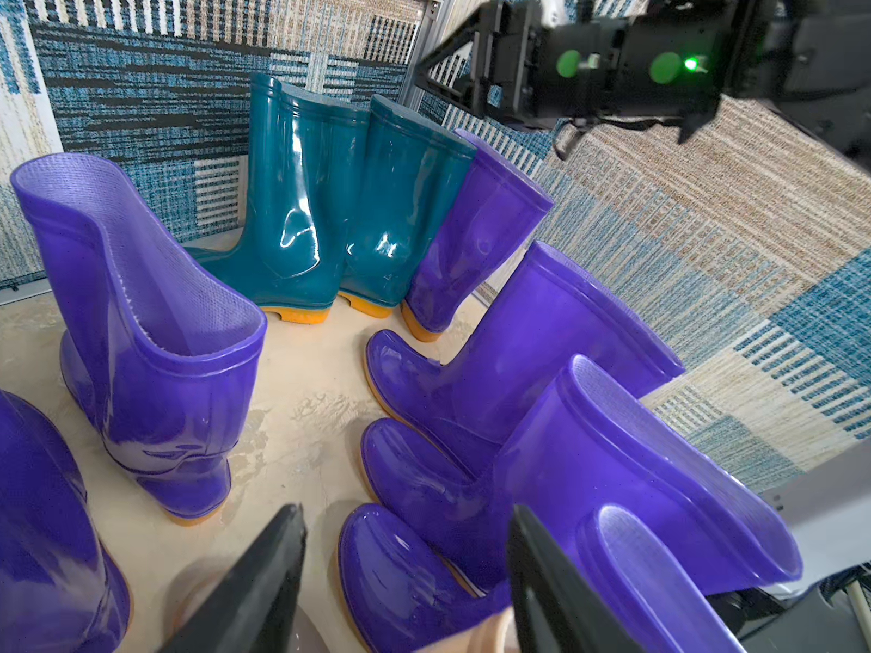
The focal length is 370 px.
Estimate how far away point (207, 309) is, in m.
0.180
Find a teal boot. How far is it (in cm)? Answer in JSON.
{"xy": [416, 159], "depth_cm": 46.6}
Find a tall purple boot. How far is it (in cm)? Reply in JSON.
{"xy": [144, 347], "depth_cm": 15.5}
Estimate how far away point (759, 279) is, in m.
0.522
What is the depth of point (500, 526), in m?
0.315
